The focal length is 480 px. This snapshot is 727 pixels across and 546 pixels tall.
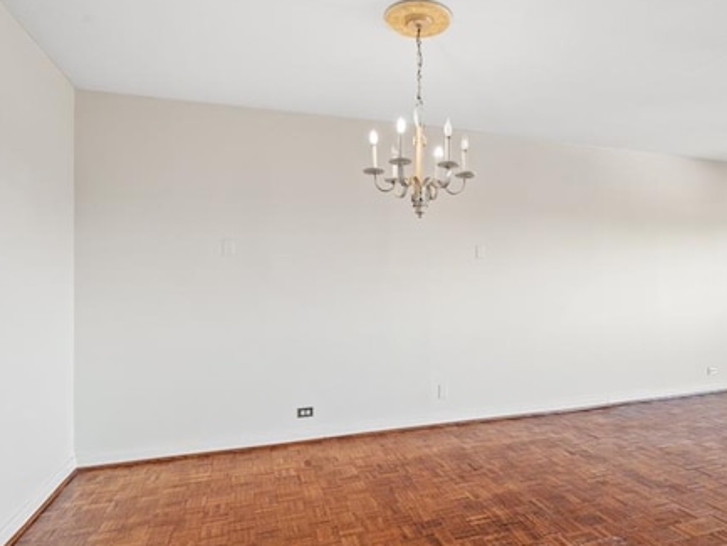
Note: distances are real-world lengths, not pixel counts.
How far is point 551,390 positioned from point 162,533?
3.42 m

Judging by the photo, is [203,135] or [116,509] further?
[203,135]

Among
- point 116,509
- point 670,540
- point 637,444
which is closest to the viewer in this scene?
point 670,540

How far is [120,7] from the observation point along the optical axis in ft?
8.46

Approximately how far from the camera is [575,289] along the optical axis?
4550 mm

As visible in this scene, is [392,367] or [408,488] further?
[392,367]

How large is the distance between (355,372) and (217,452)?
1.18 metres

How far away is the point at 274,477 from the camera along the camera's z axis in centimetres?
322

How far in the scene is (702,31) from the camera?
2406 mm

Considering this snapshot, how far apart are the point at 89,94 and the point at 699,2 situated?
380cm

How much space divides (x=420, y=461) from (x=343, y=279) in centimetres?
155

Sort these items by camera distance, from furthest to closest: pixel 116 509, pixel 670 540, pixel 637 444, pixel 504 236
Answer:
1. pixel 504 236
2. pixel 637 444
3. pixel 116 509
4. pixel 670 540

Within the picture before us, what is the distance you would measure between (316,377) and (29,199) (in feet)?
7.08

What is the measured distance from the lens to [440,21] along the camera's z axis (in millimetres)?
2426

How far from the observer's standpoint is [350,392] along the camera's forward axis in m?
4.00

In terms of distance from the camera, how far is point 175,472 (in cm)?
341

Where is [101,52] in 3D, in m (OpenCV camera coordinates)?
(-1.50, -1.28, 3.09)

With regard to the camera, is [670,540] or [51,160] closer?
[670,540]

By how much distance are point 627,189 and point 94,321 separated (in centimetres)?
489

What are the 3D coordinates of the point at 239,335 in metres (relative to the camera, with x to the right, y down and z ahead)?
(-0.93, 0.48, 3.83)

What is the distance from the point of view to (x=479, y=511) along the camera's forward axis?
2.57m

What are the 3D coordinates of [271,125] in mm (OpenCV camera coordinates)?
(-694, -1150, 3942)

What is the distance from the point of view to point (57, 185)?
10.9 ft
